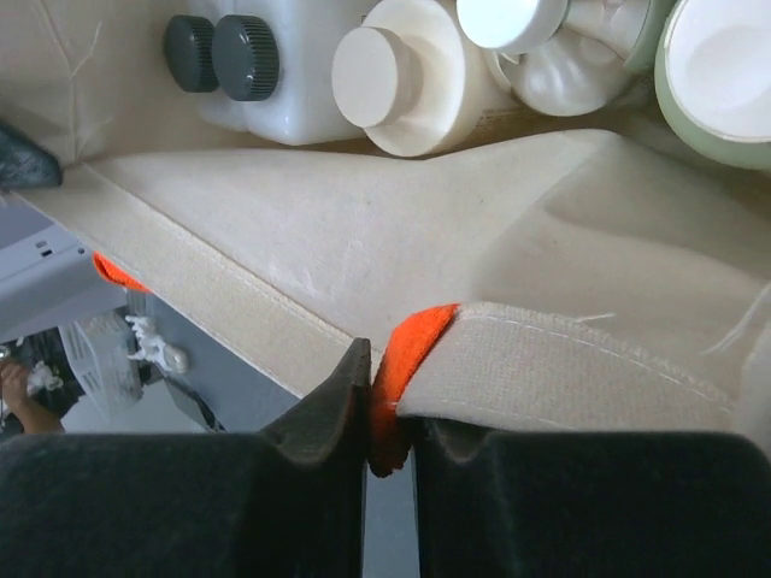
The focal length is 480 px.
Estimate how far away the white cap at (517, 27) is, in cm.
15.7
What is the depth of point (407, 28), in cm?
19.2
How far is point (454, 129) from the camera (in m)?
0.204
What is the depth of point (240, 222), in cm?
19.9
